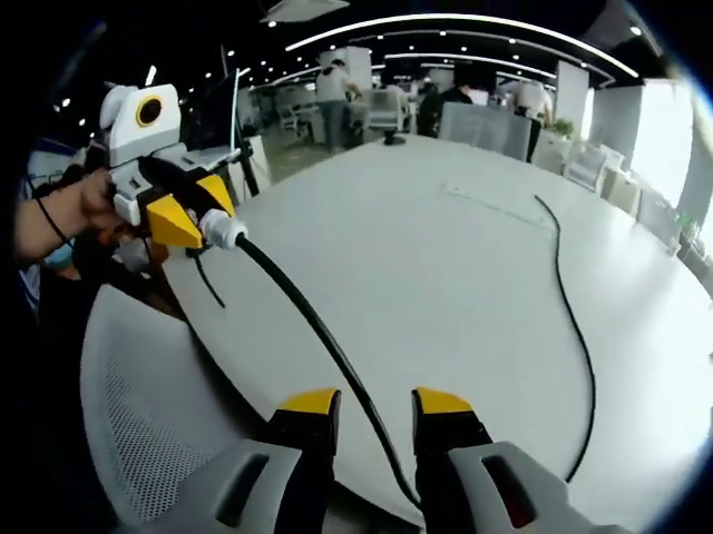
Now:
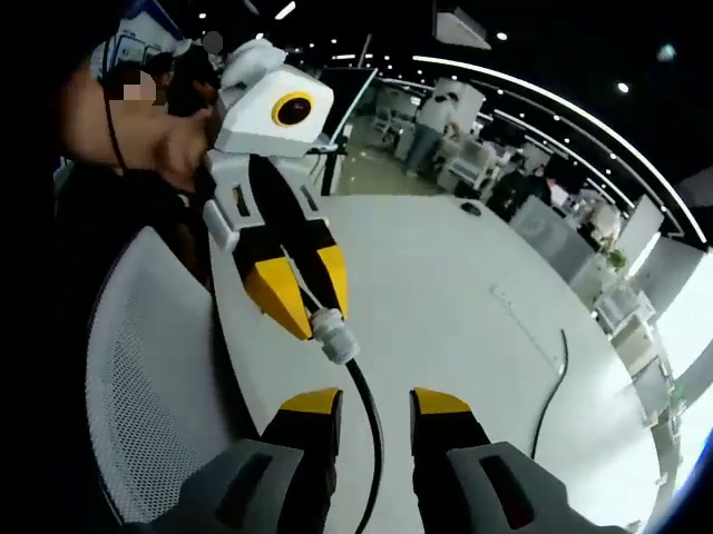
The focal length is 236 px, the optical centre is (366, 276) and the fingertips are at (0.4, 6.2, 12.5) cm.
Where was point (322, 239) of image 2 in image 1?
[201, 176]
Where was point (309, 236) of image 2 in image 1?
[190, 180]
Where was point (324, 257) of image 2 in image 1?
[203, 183]
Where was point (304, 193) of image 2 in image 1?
[183, 159]
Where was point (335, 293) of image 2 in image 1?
[218, 201]
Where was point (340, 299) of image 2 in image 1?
[223, 203]
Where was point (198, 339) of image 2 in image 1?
[188, 365]
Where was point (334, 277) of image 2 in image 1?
[214, 192]
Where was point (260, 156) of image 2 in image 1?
[144, 156]
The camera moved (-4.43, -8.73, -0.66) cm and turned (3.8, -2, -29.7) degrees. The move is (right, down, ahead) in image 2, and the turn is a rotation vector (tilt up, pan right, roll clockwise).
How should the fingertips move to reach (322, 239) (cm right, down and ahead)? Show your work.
Same point in image 1: (201, 176)
Lens distortion: too large to triangulate
Estimated depth ≈ 14.7 cm
Right of the camera = (x − centre x) × depth ÷ focal length = (322 − 366) × 14.7 ÷ 236 = -2.7 cm
Down from the camera = (y − centre y) × depth ÷ focal length = (239 − 276) × 14.7 ÷ 236 = -2.3 cm
Offset = (right, down, depth) − fingertips = (-2.7, -2.3, 14.7) − (0.4, 6.2, 12.5) = (-3.1, -8.5, 2.2) cm
Between the fingers? no
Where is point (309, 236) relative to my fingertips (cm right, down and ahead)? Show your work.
Same point in image 1: (190, 180)
Lens distortion: too large to triangulate
Estimated depth ≈ 14.2 cm
Right of the camera ≈ -3.6 cm
Down from the camera ≈ -2.5 cm
Offset = (right, down, depth) − fingertips = (-3.6, -2.5, 14.2) − (0.4, 6.2, 12.5) = (-4.0, -8.7, 1.7) cm
Between the fingers? no
